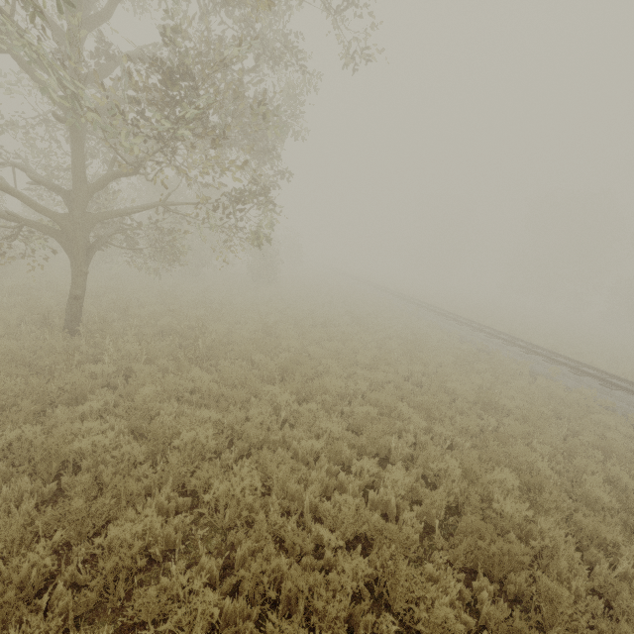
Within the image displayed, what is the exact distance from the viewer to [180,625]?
3027mm

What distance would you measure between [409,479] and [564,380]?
36.9 feet

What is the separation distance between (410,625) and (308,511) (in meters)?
1.66

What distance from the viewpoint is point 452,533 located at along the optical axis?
16.6ft

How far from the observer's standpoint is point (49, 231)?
8227mm

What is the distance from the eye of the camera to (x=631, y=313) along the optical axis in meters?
33.1

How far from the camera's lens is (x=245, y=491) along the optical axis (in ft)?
14.7

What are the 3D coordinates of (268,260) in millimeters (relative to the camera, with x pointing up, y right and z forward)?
(4124, -3479, 22953)

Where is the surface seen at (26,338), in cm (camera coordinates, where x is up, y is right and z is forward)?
(-54, -739, 806)

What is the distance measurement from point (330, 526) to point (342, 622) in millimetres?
1242

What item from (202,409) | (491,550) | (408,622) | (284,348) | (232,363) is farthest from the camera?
(284,348)

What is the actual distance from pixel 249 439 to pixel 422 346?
10.3 m

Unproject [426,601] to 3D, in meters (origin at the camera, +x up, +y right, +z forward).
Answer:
(-3.26, 1.25, 3.63)

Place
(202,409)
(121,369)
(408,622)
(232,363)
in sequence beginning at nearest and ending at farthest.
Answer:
(408,622) → (202,409) → (121,369) → (232,363)

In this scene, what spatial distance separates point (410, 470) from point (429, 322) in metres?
14.7

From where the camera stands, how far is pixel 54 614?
2.99 m

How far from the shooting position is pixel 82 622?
2957mm

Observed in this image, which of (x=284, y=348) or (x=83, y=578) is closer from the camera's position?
(x=83, y=578)

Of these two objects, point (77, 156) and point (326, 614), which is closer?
point (326, 614)

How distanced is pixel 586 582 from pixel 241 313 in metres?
12.6

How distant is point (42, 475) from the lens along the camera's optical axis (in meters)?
4.56

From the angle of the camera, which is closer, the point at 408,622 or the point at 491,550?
the point at 408,622
